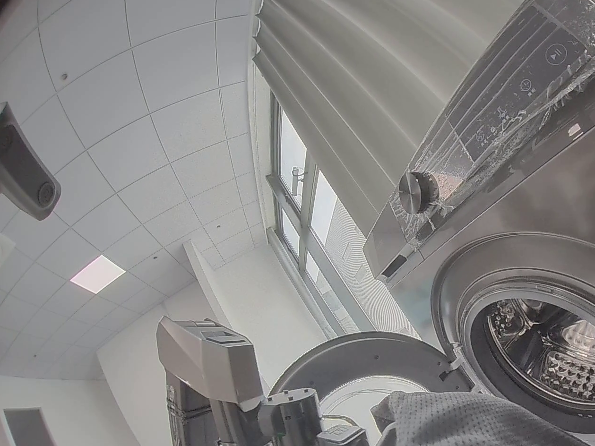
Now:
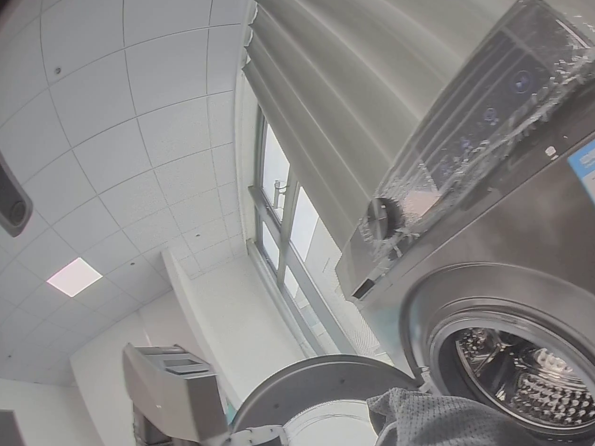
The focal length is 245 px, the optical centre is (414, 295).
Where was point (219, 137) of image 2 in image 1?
[234, 128]
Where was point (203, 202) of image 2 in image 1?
[222, 194]
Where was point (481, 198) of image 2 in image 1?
[518, 167]
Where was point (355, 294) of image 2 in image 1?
[384, 272]
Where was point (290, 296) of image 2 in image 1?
[312, 282]
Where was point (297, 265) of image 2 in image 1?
[318, 251]
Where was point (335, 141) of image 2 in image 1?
[354, 124]
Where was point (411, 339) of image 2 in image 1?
[442, 315]
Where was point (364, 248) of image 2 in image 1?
[396, 224]
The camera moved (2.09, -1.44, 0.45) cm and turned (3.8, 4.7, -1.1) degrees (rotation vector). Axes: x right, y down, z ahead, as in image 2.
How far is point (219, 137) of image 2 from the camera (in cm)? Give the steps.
In image 1: (234, 128)
Lens distortion: too large to triangulate
Depth by eye ≈ 168.5 cm
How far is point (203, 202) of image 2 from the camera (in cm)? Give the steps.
In image 1: (222, 194)
Lens distortion: too large to triangulate
Depth by eye ≈ 220.9 cm
